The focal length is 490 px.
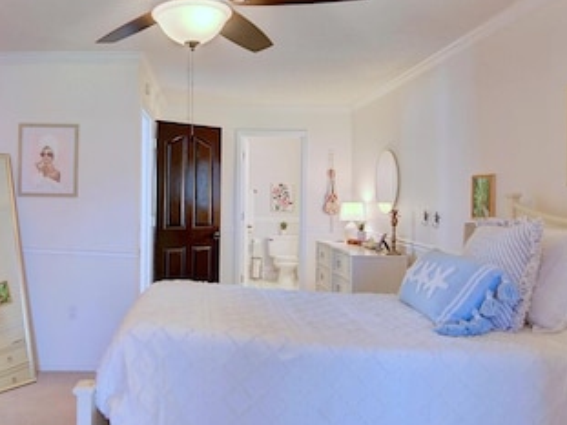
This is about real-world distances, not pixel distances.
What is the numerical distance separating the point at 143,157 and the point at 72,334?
1.55 meters

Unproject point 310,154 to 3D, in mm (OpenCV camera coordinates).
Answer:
(271, -707, 5974)

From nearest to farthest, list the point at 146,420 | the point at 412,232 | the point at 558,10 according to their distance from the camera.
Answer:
the point at 146,420 < the point at 558,10 < the point at 412,232

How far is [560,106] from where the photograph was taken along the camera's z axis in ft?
8.80

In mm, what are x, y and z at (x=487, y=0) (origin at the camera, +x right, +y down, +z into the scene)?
(1058, -1142, 2821)

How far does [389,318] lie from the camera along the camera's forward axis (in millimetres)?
2194

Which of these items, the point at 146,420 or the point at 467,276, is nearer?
the point at 146,420

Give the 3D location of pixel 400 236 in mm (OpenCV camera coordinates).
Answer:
(984, 201, 4638)

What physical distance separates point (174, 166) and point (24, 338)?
6.35 feet

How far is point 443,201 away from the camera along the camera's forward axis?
12.5 feet

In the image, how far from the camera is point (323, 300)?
252 cm

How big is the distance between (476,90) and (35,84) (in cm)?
311

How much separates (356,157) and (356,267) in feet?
6.20

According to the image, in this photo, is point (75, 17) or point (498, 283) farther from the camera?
point (75, 17)

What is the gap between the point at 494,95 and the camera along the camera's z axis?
126 inches

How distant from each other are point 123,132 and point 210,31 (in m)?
1.97

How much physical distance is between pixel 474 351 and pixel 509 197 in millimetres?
1306

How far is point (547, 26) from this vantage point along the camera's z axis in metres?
2.73

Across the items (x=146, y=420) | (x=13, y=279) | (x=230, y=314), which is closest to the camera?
(x=146, y=420)

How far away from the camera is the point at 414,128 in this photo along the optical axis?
4283 mm

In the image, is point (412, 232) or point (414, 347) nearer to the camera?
point (414, 347)

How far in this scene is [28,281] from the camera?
3497 mm

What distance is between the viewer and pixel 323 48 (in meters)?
3.56
